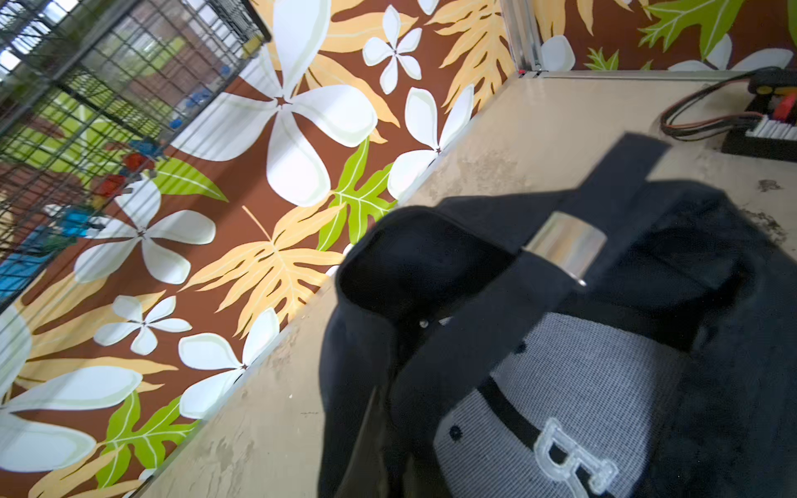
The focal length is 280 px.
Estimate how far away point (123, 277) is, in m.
0.351
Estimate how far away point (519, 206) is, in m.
0.097
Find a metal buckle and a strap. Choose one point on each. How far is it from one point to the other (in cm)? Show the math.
Metal buckle: pixel (568, 242), depth: about 8.2 cm
Strap: pixel (618, 177), depth: about 8.8 cm
Gap in the image plane: about 2.7 cm
Depth gap = 8.8 - 8.2 = 0.6 cm
Distance = sqrt(gap in the image plane^2 + depth gap^2) = sqrt(2.7^2 + 0.6^2) = 2.8 cm
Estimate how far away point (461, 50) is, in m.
0.458
